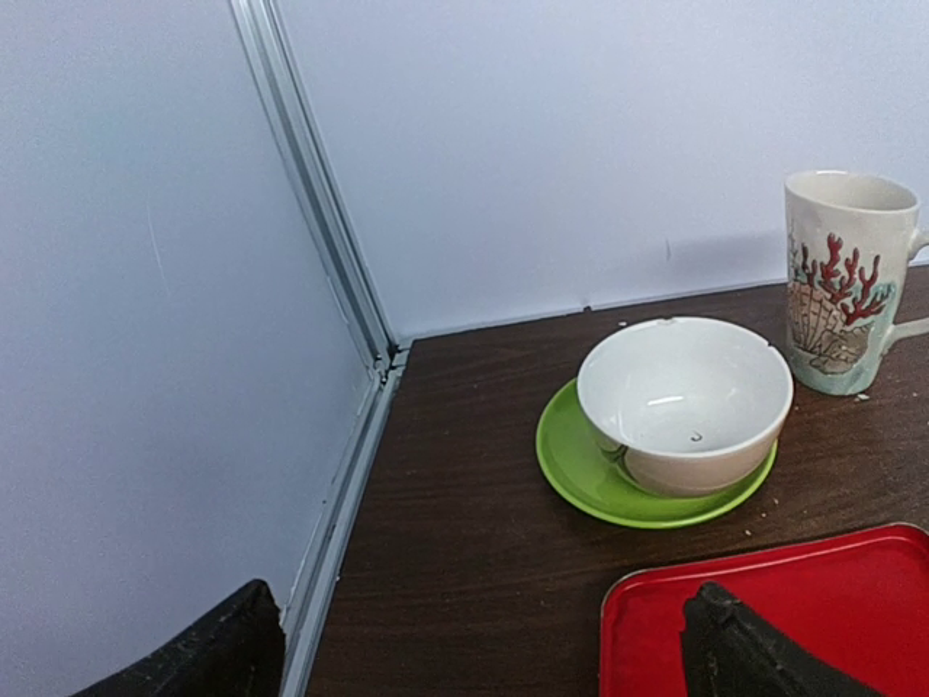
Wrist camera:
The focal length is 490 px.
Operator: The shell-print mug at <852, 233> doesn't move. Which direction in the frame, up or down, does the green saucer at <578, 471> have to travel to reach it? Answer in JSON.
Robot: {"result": "up"}
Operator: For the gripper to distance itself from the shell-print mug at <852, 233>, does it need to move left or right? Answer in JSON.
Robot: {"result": "left"}
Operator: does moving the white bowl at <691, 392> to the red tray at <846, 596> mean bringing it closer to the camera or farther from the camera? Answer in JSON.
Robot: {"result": "closer"}
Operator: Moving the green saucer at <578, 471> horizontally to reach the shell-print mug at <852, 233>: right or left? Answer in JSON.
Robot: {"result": "right"}
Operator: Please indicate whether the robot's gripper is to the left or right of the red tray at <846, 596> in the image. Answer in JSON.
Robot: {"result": "left"}
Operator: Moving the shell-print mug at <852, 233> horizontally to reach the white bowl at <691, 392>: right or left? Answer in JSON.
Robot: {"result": "left"}
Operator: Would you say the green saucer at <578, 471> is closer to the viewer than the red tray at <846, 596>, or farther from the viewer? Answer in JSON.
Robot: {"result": "farther"}
